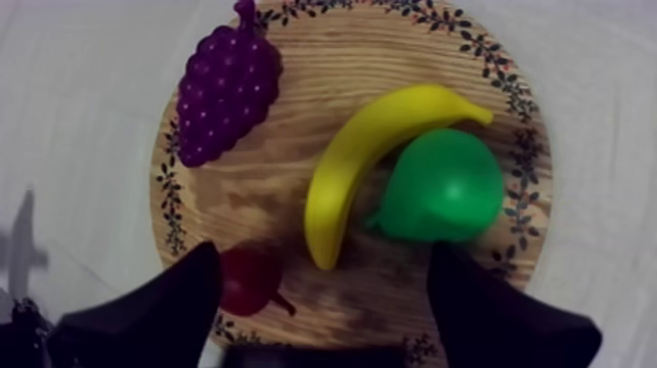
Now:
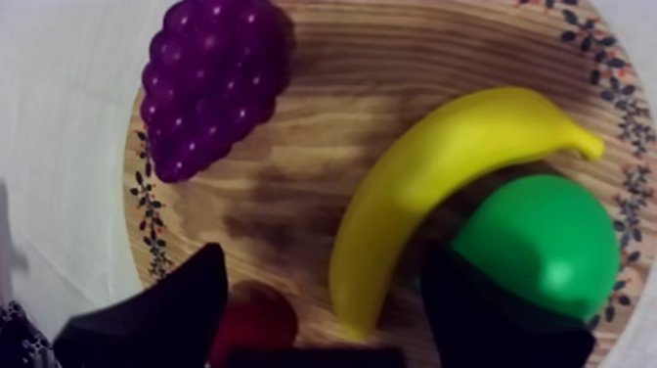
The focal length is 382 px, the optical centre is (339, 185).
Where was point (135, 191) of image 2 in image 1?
[160, 178]
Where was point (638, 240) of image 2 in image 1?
[535, 183]
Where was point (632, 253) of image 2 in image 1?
[532, 194]
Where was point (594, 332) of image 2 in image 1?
[513, 260]
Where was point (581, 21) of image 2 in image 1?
[474, 36]
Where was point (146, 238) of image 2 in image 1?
[165, 214]
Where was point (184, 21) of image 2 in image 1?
[211, 47]
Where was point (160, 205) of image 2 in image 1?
[180, 187]
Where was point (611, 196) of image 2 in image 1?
[507, 152]
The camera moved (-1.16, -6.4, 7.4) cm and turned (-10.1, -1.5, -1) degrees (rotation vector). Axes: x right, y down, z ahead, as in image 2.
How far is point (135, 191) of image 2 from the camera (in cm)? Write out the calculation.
Same point in image 1: (160, 178)
Lens distortion: too large to triangulate
Depth ~ 21.8 cm
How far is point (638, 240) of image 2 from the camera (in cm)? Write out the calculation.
Same point in image 1: (535, 183)
Lens distortion: too large to triangulate
Depth ~ 14.0 cm
